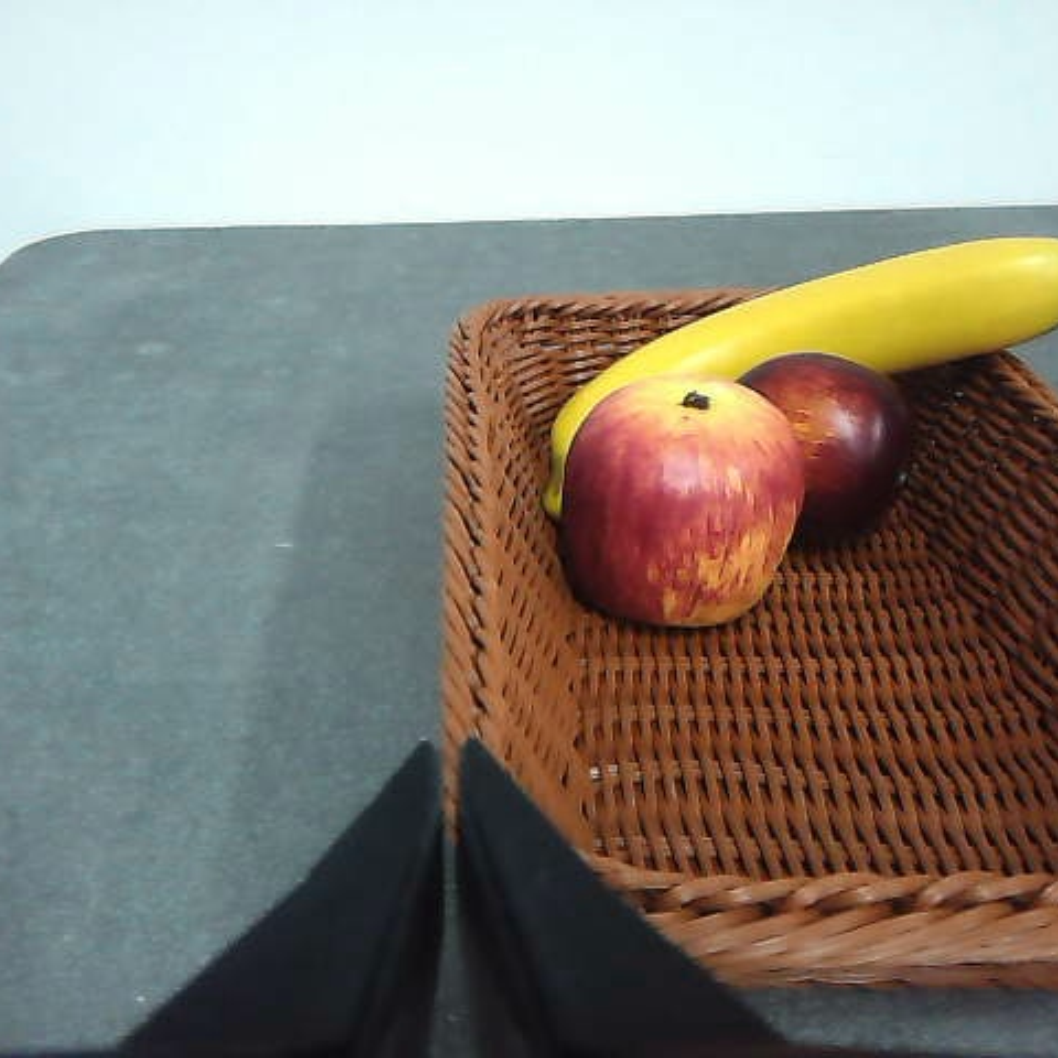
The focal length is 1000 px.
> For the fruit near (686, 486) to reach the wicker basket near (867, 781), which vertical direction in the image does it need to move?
Down
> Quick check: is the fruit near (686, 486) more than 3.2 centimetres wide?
Yes
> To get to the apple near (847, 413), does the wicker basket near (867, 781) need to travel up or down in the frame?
Up
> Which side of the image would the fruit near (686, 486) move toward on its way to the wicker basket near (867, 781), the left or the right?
Right
